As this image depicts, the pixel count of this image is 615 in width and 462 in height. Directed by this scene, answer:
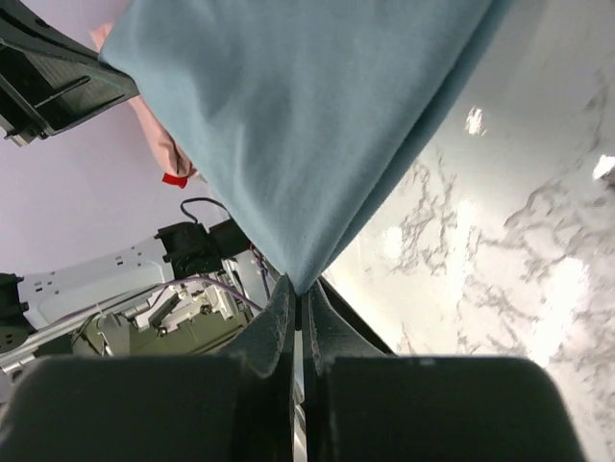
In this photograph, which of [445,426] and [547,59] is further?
[547,59]

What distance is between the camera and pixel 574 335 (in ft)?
0.521

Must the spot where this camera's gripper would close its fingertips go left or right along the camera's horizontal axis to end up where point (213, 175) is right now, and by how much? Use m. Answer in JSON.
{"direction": "left", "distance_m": 0.044}

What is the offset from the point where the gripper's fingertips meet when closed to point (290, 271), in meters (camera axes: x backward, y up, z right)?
(0.012, 0.006, -0.004)

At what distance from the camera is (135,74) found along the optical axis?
23.5cm

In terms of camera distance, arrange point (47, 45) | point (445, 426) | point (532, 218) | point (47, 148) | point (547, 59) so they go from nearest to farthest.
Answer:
1. point (445, 426)
2. point (547, 59)
3. point (532, 218)
4. point (47, 45)
5. point (47, 148)

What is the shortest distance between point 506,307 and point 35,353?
0.891m

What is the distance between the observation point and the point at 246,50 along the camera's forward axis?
181 mm

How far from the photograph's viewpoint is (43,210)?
2.491 feet

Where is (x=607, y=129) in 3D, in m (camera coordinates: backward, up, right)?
(-0.116, 0.032, 0.094)

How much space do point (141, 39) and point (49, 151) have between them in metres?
0.638

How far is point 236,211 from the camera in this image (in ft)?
0.573

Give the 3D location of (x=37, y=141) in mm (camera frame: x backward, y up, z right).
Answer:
(-697, 169, -503)

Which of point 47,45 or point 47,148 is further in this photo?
point 47,148

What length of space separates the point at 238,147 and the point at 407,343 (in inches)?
8.63

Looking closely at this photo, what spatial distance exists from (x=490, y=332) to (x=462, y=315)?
0.019m

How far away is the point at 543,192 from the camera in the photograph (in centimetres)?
14.4

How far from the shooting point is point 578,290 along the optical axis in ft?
0.487

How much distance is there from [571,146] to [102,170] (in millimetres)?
837

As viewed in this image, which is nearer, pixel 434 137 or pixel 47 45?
pixel 434 137

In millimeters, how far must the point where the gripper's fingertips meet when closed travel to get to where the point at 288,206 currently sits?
31

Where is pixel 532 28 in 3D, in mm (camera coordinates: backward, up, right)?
(-123, 67, 75)

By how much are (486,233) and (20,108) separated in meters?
0.328

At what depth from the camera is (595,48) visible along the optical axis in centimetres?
11.1

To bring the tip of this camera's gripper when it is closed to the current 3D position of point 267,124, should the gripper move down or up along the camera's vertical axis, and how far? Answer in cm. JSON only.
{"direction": "up", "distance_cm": 6.8}

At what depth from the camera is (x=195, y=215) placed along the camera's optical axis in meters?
0.924

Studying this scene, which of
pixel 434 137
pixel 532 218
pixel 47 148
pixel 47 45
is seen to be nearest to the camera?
pixel 532 218
